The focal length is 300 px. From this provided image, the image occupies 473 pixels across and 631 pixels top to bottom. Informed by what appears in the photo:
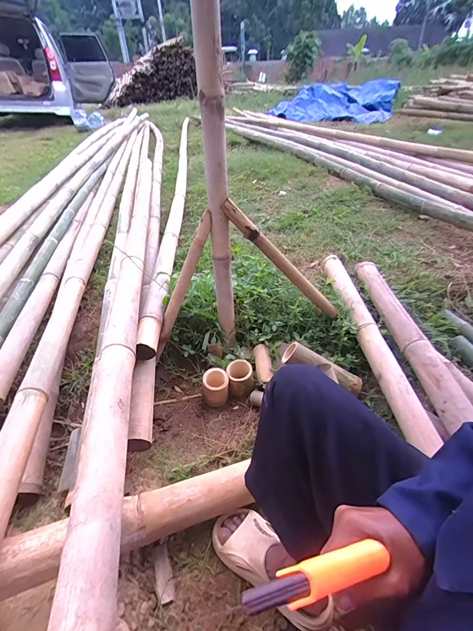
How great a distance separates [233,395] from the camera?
969mm

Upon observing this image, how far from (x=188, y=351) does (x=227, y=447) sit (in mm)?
343

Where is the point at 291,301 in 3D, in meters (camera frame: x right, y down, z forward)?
(0.207, -0.054, 1.126)

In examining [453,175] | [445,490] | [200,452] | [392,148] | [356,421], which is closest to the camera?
[445,490]

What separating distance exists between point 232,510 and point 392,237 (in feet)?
4.513

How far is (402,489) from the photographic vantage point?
0.347 meters

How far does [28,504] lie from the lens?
739 millimetres

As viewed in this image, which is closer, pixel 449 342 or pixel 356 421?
pixel 356 421

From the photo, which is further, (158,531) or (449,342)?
(449,342)

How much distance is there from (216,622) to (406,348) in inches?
32.32

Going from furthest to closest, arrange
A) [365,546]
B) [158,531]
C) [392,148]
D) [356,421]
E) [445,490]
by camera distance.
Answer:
[392,148], [158,531], [356,421], [445,490], [365,546]

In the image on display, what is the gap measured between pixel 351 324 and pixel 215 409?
0.519 meters

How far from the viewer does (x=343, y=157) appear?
2279mm

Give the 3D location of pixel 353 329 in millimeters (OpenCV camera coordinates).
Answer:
(382, 45, 983)

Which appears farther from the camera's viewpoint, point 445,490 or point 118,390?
point 118,390

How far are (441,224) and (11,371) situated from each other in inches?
72.91

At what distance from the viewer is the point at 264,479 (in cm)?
55.7

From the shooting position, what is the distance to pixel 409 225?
1.534 metres

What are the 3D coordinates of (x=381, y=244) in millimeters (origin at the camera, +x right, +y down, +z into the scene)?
(691, -339, 1433)

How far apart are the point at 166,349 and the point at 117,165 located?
2143 mm

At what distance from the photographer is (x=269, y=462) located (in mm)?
533

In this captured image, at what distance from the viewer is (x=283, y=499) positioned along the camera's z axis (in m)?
0.525

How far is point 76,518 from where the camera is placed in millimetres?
435
